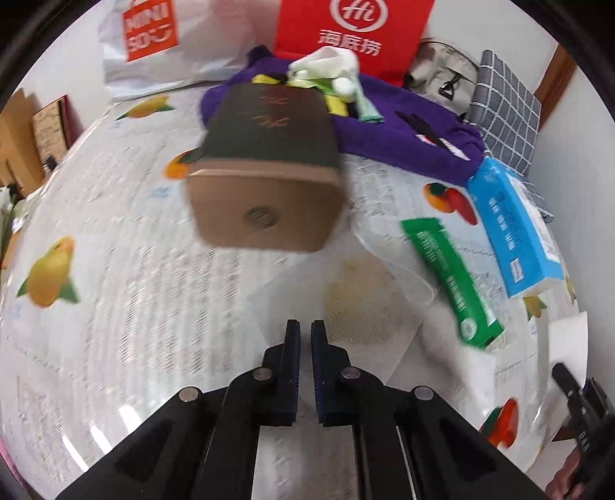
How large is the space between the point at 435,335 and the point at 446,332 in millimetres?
13

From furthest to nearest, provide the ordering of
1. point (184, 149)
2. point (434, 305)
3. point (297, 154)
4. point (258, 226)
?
point (184, 149)
point (434, 305)
point (258, 226)
point (297, 154)

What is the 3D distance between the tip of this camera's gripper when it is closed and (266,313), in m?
0.022

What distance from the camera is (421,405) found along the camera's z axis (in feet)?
0.185

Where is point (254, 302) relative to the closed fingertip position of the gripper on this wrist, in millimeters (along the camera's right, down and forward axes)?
(-28, -14, 3)

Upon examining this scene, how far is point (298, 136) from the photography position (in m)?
0.112

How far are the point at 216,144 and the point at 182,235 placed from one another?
70 mm

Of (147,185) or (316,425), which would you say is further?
(147,185)

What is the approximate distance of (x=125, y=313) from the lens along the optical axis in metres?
0.113

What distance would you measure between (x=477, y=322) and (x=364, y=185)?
15.3 centimetres

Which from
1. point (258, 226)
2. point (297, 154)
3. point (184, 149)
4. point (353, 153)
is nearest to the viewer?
point (297, 154)

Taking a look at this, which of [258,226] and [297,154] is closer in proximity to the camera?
[297,154]

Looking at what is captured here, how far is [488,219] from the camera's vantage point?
0.207 m

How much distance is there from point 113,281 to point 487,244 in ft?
1.127

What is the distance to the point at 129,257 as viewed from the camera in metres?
0.129

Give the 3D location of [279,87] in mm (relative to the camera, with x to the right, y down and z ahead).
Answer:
(-18, -139, 144)

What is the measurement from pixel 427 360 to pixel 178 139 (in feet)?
0.943

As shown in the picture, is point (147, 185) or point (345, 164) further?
point (345, 164)

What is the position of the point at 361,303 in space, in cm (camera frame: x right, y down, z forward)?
(3.7, 2.3, 14.5)

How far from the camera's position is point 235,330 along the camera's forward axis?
12.4 cm

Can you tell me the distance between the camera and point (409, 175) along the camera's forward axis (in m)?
0.220

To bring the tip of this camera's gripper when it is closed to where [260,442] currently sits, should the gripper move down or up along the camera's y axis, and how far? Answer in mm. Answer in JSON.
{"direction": "down", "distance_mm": 58}

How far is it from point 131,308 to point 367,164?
23.2 centimetres

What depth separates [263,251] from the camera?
150mm

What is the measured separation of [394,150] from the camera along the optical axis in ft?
0.673

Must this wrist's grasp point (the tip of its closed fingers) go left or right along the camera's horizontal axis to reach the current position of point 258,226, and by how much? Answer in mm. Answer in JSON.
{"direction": "left", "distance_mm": 25}

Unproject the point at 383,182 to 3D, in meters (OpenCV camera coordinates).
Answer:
(0.076, -0.080, 0.205)
